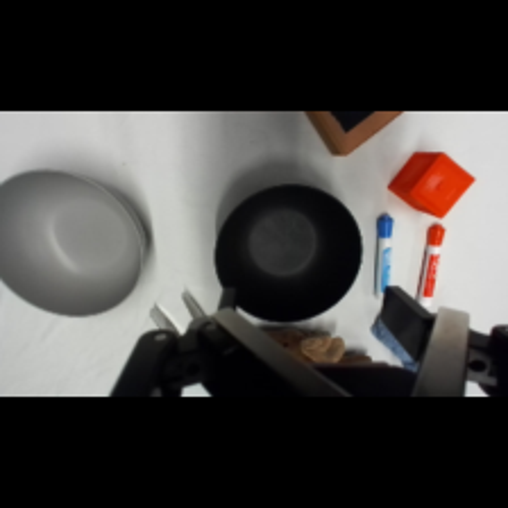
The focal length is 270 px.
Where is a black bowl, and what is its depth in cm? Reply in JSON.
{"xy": [289, 252], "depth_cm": 38.0}
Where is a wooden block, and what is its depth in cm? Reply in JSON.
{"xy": [343, 132], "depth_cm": 30.2}
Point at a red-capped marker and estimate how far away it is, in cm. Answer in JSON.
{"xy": [436, 234], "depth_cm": 36.9}
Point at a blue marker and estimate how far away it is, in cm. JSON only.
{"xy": [384, 225], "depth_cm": 36.3}
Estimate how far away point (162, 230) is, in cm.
36.5
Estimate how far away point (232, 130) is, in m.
0.330
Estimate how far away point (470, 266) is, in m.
0.400
